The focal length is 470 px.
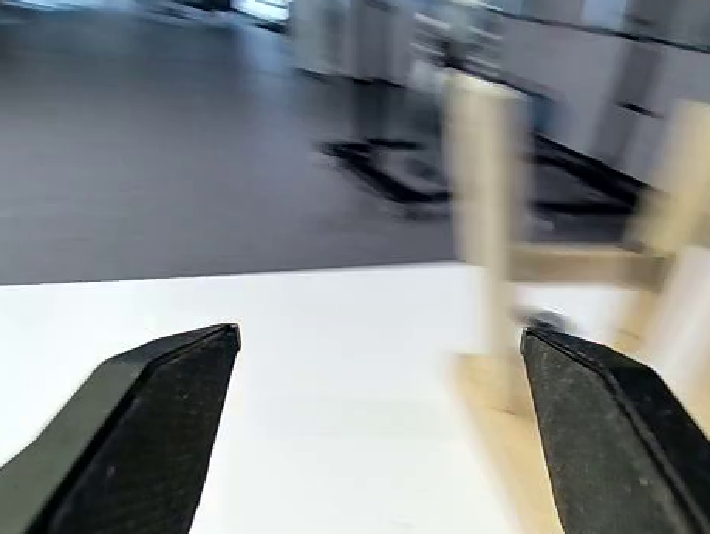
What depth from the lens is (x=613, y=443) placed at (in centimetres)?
6.1

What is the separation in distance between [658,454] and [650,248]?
0.951ft

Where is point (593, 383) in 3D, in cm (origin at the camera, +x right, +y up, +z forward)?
(3.6, -1.8, 6.8)

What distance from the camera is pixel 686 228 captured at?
0.272 meters

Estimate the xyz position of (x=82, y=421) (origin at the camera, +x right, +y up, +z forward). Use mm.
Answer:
(-35, -20, 63)

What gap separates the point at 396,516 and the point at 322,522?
4.6 cm

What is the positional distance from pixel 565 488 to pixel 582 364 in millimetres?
23

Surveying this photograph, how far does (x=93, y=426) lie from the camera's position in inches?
2.43

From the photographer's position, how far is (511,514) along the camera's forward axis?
28.5 cm

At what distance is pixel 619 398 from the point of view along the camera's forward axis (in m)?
0.062

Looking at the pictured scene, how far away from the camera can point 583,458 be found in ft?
0.226

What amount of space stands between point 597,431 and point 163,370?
6.6 cm

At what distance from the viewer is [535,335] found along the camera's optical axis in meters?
0.092

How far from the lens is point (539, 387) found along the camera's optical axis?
0.090 m

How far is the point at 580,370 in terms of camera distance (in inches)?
2.81

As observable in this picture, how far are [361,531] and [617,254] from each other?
0.768ft

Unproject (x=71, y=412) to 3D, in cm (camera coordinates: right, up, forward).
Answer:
(-3.8, -2.0, 6.5)
